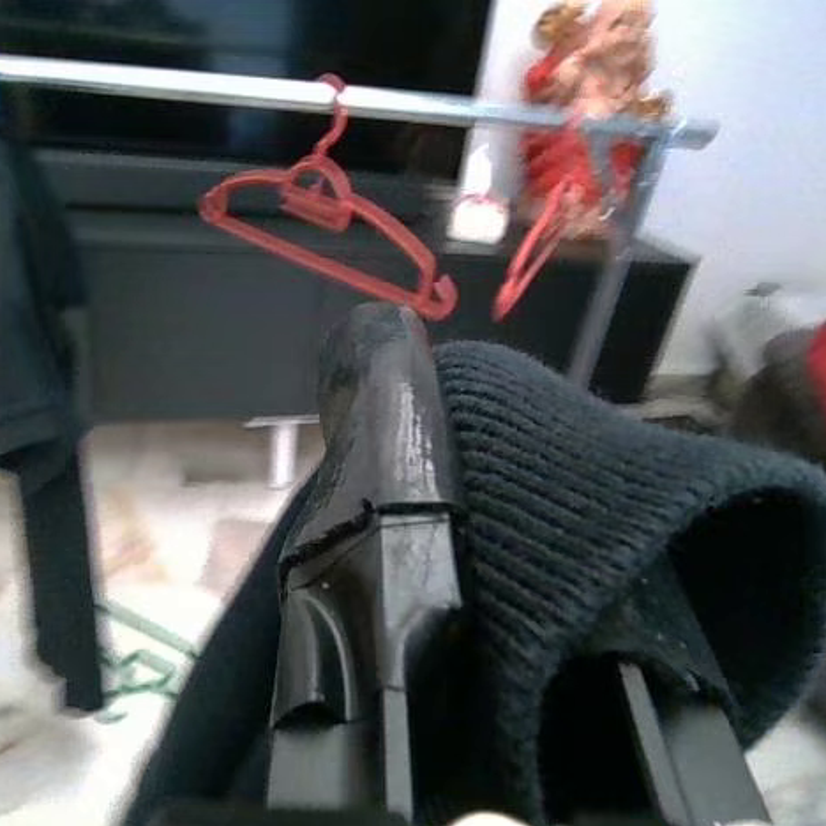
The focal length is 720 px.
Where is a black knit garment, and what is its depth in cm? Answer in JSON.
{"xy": [585, 493], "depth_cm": 6.5}
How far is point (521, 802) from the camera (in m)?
0.072
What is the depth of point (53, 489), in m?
0.756
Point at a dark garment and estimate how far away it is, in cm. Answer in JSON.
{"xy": [36, 428], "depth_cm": 66.3}
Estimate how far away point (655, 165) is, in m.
0.810
